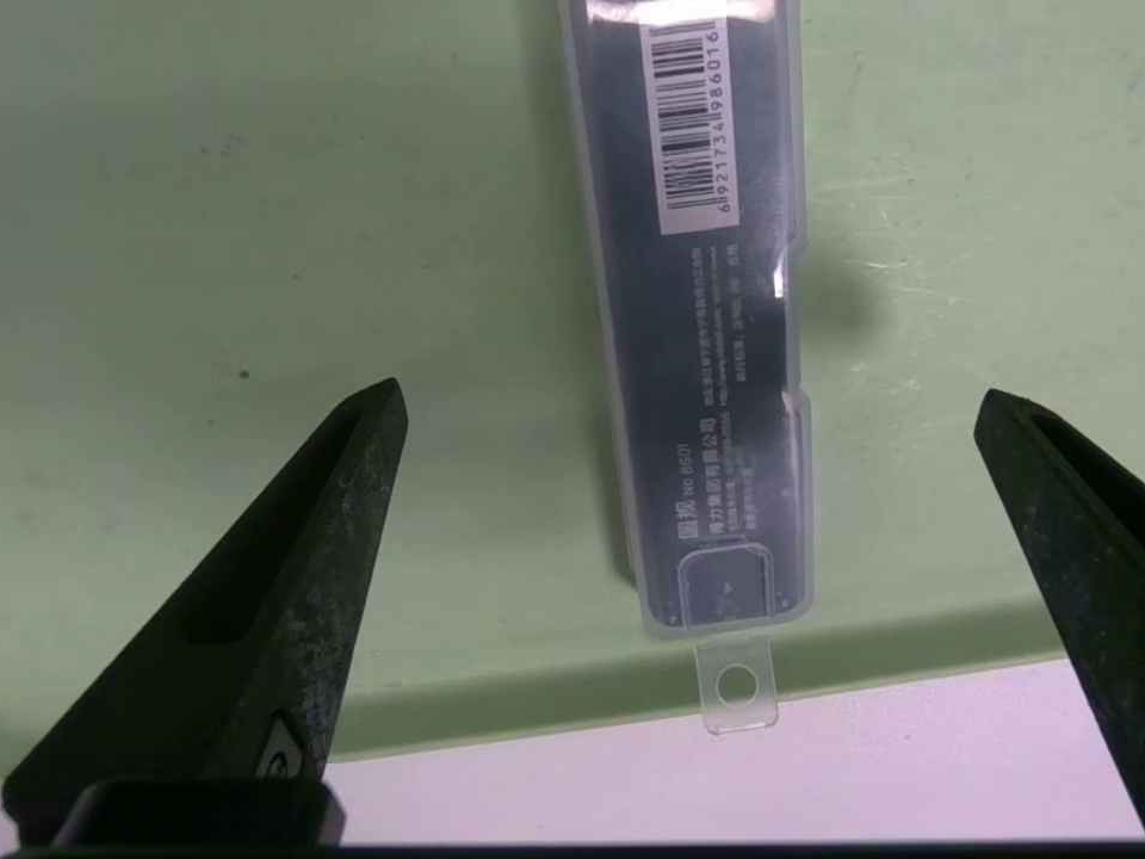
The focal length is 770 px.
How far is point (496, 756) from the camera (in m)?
0.187
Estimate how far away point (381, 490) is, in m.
0.111
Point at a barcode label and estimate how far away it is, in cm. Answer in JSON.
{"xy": [686, 57], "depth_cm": 11.5}
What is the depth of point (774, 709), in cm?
16.3
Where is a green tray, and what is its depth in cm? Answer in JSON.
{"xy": [226, 212], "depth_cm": 13.1}
